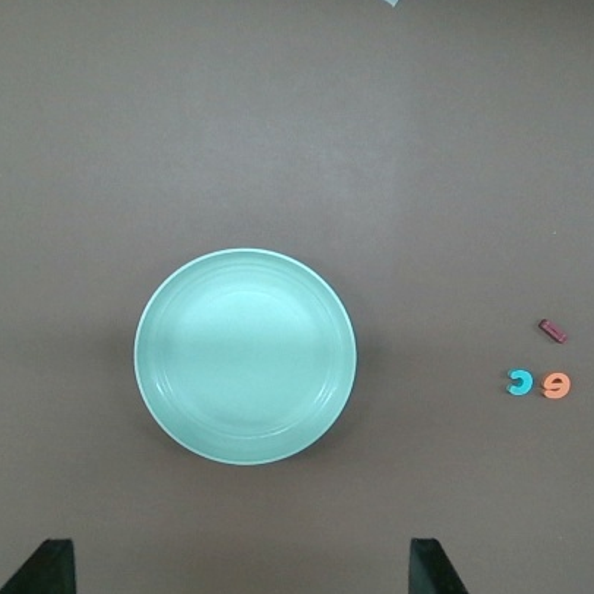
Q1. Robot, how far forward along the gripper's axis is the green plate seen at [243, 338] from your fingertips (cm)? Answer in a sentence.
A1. Moving straight along its axis, the tool tip reaches the level of the green plate seen at [243, 338] after 36.5cm.

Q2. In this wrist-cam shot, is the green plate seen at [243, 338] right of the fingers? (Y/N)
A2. N

